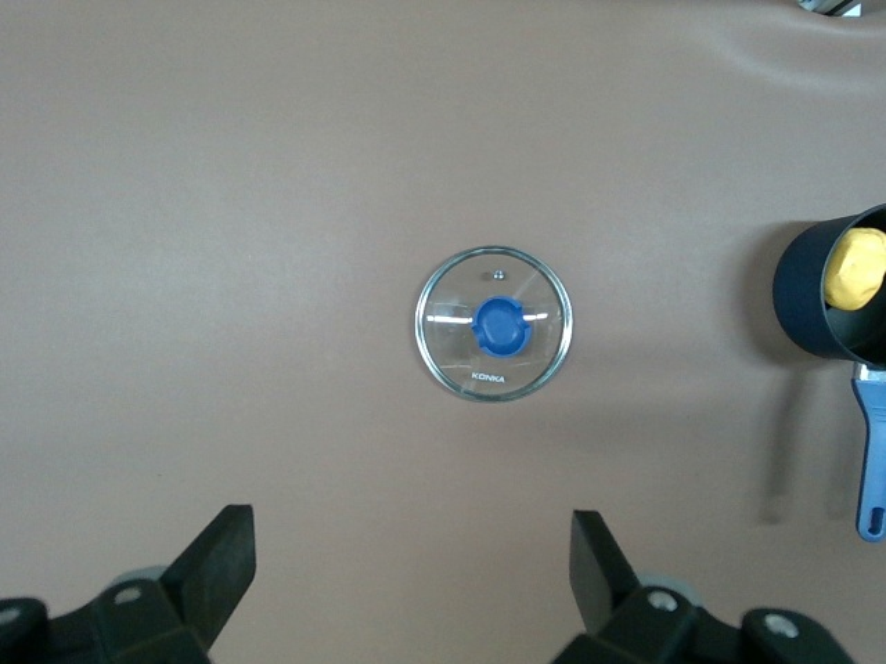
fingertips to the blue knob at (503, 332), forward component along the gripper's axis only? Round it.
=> 38 cm
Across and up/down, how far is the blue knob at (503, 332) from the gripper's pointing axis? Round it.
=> right 7 cm and up 3 cm
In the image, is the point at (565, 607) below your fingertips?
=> yes
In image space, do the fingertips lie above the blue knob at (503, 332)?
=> no
